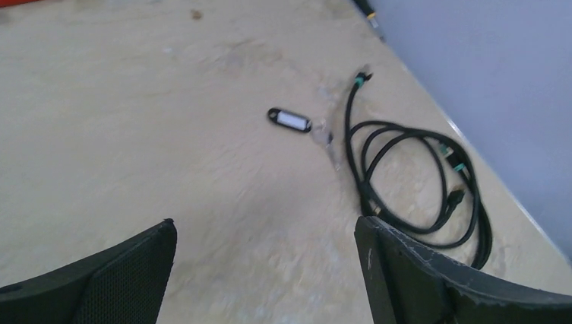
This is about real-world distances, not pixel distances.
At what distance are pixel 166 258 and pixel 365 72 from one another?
35.3 centimetres

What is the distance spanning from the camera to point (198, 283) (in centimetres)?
24.1

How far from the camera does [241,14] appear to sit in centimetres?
38.4

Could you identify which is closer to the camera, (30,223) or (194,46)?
(30,223)

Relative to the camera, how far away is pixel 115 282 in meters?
0.091

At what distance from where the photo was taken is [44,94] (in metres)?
0.262

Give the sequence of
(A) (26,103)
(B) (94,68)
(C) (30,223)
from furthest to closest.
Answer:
(B) (94,68), (A) (26,103), (C) (30,223)

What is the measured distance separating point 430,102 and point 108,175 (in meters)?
0.393

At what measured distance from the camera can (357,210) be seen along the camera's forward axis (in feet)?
1.051

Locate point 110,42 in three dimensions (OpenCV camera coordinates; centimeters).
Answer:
(-16.3, -11.0, 30.4)

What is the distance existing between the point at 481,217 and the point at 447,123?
0.433ft

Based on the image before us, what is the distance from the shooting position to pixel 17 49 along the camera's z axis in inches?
10.66

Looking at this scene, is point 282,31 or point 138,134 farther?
point 282,31

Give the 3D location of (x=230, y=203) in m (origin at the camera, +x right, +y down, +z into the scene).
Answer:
(-0.047, 0.035, 0.278)

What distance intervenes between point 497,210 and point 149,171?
0.397 metres

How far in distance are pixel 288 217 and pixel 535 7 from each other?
1.195ft

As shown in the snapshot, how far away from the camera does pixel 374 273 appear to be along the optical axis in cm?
12.3

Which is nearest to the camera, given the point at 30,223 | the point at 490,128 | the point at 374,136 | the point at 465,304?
the point at 465,304

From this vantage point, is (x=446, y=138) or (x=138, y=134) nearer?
(x=138, y=134)

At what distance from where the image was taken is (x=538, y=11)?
36.4 cm

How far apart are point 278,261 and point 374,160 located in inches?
5.88

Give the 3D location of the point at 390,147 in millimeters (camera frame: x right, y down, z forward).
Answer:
(114, -15, 357)

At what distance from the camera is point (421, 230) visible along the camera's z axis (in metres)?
0.329
